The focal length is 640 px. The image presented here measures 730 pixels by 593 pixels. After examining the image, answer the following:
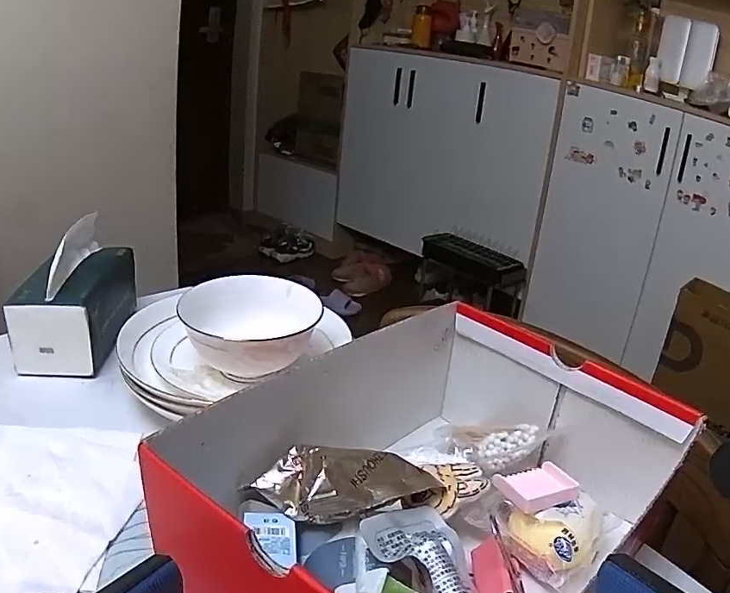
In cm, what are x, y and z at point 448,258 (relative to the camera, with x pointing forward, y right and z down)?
(223.8, 28.8, -13.6)

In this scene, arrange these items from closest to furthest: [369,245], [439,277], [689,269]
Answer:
[689,269] → [439,277] → [369,245]

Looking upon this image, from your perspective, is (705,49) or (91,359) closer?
(91,359)

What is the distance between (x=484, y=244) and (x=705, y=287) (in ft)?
2.763

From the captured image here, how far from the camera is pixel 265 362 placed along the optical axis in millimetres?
472

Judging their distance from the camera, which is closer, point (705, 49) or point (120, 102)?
point (120, 102)

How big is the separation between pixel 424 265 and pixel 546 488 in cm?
209.0

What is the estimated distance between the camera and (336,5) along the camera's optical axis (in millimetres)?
2693

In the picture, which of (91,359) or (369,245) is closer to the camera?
(91,359)

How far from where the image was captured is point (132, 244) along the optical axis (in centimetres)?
136.6

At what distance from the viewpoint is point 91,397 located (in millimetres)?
516

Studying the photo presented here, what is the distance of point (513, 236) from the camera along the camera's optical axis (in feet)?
7.136

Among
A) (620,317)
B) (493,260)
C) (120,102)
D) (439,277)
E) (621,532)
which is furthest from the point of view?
(439,277)

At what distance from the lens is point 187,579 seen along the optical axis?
311 mm

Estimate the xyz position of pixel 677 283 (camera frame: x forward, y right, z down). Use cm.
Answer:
(176.0, 92.1, -6.6)

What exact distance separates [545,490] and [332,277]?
2315mm

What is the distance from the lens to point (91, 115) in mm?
1193

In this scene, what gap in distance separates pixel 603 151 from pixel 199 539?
1868 mm

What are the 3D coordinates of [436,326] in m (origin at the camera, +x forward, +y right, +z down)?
(0.481, 0.053, 0.022)

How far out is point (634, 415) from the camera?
40.0 centimetres

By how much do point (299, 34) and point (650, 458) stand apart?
2.841 m

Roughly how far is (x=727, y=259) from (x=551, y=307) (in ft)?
2.132

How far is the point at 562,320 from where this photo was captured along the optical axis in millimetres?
2100
